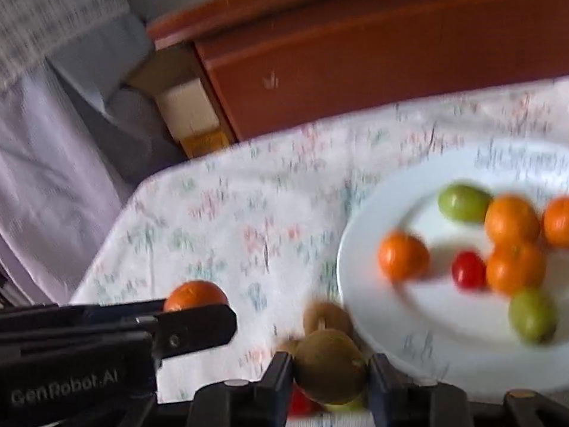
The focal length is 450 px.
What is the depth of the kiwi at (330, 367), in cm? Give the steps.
Real size ≈ 2.4 cm
Opposite edges: (330, 329), (330, 403)
Apparent size = 403 - 329 = 74 px
Distance = focal length × real size / apparent size = 450 × 2.4 / 74 = 14.6 cm
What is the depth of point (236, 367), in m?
0.255
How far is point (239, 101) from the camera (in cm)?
40.9
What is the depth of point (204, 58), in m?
0.380
